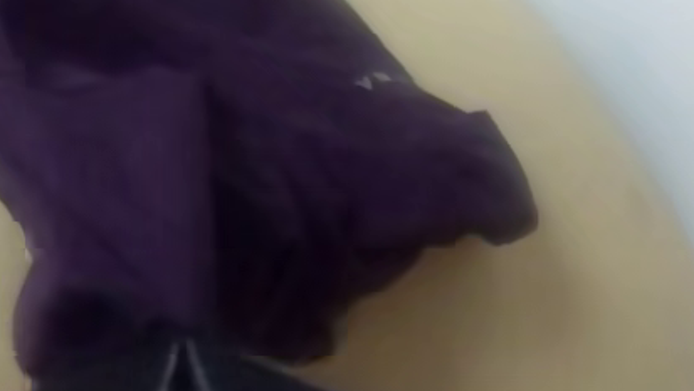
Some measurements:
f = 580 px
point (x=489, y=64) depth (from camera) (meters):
0.45
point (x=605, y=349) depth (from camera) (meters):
0.40
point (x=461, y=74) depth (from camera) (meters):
0.43
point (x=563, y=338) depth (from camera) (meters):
0.38
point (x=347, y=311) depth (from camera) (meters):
0.32
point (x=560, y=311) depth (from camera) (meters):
0.39
